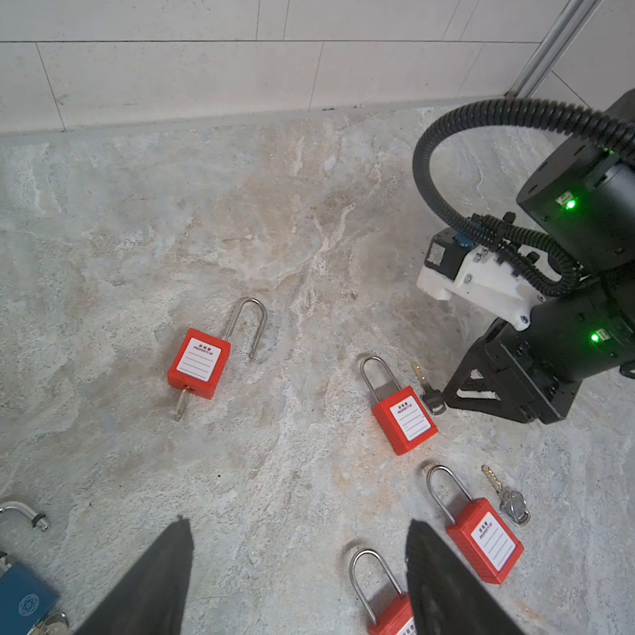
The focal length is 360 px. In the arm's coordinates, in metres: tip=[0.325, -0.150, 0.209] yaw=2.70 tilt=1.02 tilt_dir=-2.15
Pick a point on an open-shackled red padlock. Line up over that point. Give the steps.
Open-shackled red padlock: pixel (199, 363)
Where the gripper would land: (232, 558)
Gap right in the image ≈ -0.040 m
Gap up in the image ≈ 0.129 m
Image right, in the arm's axes = (cos(yaw), sin(yaw)) = (cos(2.70), sin(2.70)) = (-0.904, 0.427)
Image up, in the arm's axes = (-sin(yaw), cos(yaw)) = (-0.427, -0.904)
Move = gap right × image right + gap up × image up = -0.040 × (-0.904, 0.427) + 0.129 × (-0.427, -0.904) = (-0.019, -0.134) m
Target = tip + move = (0.325, -0.150) + (-0.019, -0.134) = (0.306, -0.284) m
Length of the move = √((-0.019)² + (-0.134)²) = 0.135 m
Lined up already (within 0.02 m)? 0.135 ≥ 0.02, so no
